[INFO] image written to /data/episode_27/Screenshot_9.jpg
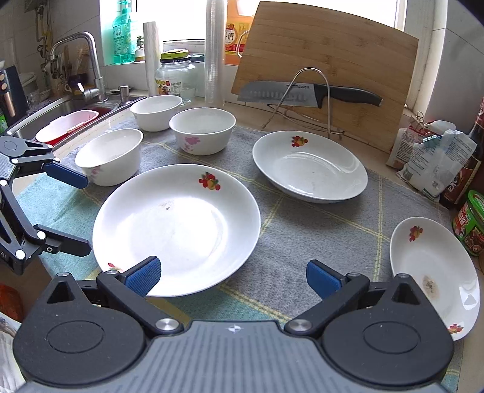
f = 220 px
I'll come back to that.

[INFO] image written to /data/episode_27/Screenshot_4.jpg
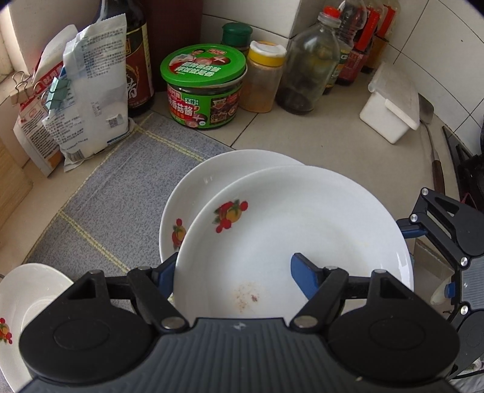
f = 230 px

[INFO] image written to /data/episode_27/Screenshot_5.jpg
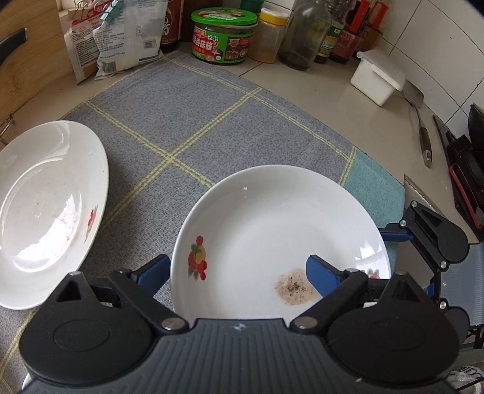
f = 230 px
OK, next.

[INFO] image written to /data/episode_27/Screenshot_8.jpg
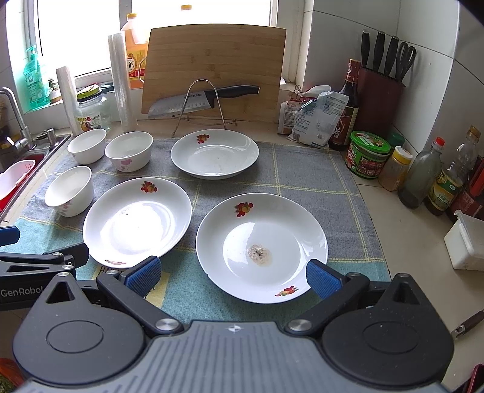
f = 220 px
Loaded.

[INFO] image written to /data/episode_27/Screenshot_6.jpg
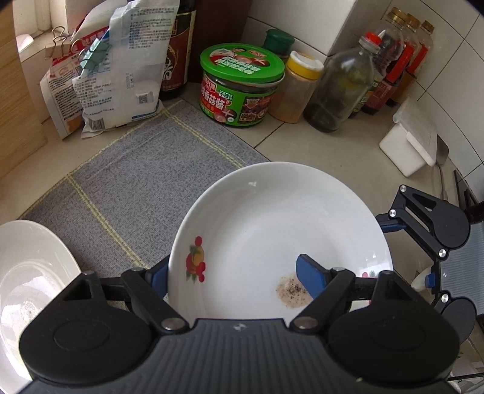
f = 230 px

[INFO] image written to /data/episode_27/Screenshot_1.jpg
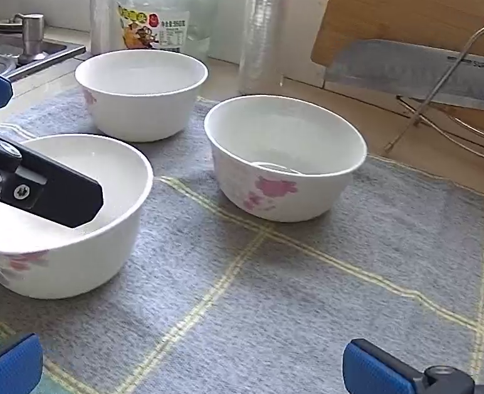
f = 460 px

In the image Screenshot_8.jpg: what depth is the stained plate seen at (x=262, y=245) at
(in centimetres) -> 32.2 centimeters
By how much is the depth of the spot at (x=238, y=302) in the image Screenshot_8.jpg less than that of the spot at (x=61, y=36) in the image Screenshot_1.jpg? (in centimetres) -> 35.6 centimeters
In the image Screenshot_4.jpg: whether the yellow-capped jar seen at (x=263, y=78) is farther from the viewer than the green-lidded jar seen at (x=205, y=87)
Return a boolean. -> True
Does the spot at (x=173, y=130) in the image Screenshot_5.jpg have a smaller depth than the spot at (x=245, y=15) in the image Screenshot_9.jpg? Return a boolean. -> True
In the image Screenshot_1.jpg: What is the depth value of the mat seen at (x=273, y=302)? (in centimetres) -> 25.3 centimeters
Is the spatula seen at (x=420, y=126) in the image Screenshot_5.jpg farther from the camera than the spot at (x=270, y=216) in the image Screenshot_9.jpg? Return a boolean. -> True
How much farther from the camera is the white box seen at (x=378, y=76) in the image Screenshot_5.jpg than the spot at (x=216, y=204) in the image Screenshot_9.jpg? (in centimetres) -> 5.0 centimeters
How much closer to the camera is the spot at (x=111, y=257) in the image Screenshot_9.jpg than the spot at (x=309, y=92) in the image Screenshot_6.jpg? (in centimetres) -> 6.9 centimeters
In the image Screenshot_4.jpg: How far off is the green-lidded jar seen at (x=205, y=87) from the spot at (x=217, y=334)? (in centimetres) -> 22.5 centimeters
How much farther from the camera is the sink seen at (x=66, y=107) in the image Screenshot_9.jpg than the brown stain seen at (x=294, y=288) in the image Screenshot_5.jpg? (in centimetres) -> 59.0 centimeters
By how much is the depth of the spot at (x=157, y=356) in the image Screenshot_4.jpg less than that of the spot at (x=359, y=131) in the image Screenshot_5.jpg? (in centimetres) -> 25.4 centimeters
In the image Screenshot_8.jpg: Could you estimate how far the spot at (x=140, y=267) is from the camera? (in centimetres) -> 10.9 centimeters
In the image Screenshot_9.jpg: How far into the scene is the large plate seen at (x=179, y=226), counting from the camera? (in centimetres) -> 25.0 centimeters
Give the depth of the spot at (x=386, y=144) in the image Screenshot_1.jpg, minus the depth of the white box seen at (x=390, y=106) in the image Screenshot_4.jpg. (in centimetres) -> 15.5 centimeters
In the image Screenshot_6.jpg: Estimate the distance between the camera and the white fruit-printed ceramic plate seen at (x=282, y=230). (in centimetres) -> 17.3 centimeters
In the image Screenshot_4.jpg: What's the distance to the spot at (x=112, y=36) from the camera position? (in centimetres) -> 14.9 centimeters
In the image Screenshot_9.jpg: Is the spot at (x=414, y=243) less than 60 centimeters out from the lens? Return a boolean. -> True
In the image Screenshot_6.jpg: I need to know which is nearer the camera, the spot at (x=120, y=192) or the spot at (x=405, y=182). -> The spot at (x=120, y=192)
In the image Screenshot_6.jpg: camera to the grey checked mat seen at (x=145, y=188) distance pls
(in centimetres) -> 21.0 centimeters
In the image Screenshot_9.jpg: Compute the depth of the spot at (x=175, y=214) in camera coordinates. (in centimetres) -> 26.3 centimeters
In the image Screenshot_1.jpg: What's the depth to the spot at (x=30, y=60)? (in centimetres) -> 53.7 centimeters
